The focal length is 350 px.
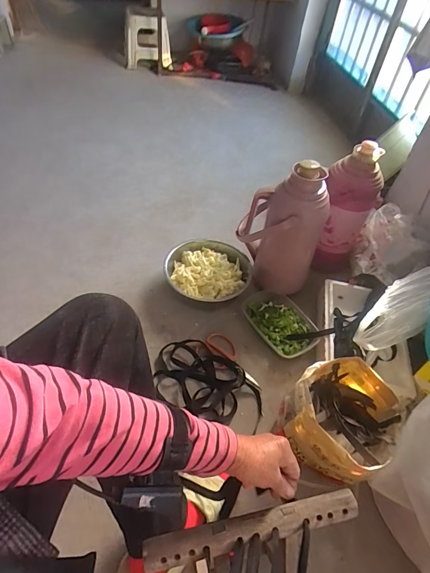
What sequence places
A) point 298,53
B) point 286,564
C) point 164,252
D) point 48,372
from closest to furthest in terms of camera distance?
point 48,372 < point 286,564 < point 164,252 < point 298,53

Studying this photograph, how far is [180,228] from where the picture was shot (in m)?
1.194

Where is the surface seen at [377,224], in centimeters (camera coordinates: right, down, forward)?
(47.8, -18.3, 102.7)

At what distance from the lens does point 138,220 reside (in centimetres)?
119.8

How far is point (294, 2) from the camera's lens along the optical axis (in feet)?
5.818

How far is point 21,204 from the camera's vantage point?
1256mm

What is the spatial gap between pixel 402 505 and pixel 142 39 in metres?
2.513

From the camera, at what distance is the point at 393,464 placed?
24.36 inches

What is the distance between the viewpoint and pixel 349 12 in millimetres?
1594

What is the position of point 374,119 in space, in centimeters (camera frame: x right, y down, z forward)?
(68.0, -71.4, 148.6)

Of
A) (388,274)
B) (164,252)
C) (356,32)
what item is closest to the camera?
(388,274)

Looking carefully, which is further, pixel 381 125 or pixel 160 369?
pixel 381 125

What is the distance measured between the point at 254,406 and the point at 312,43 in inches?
73.29

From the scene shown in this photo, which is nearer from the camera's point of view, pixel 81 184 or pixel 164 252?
pixel 164 252

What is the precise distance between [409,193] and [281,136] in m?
0.674

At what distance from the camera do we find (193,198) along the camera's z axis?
1281 millimetres

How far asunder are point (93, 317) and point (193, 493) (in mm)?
380

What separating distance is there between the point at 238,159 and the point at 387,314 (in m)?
0.981

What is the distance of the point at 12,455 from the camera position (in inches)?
9.74

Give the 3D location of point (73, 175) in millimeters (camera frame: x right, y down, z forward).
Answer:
(-560, -441, 1380)

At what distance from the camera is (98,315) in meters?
0.442

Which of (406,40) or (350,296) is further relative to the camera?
(406,40)

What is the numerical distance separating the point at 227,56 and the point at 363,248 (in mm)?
1568
